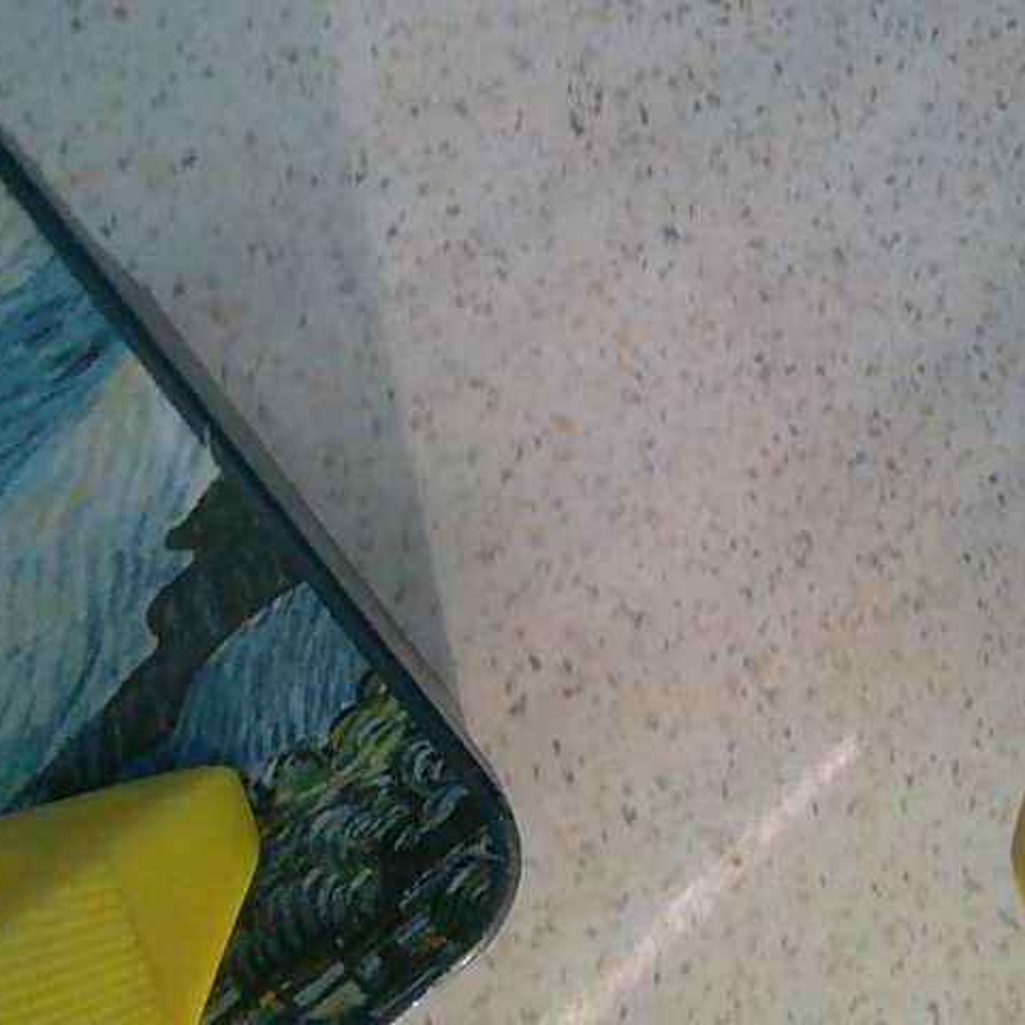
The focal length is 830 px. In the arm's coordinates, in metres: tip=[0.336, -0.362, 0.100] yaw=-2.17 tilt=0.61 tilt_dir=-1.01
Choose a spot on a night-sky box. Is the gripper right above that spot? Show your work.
Night-sky box: at (127, 641)
Going straight down, the gripper lands at: (522, 704)
Offset right in the image ≈ -0.055 m
Offset up in the image ≈ 0.019 m
Image right, in the arm's axes = (cos(yaw), sin(yaw)) = (cos(-2.17), sin(-2.17)) = (-0.564, -0.826)
Image up, in the arm's axes = (-sin(yaw), cos(yaw)) = (0.826, -0.564)
Move = offset right * image right + offset up * image up = -0.055 * (-0.564, -0.826) + 0.019 * (0.826, -0.564) = (0.047, 0.035) m
New position = tip + move = (0.336, -0.362) + (0.047, 0.035) = (0.383, -0.327) m
Length of the move = sqrt(0.047^2 + 0.035^2) = 0.059 m
Lined up (within 0.02 m)? 0.059 >= 0.02, so no
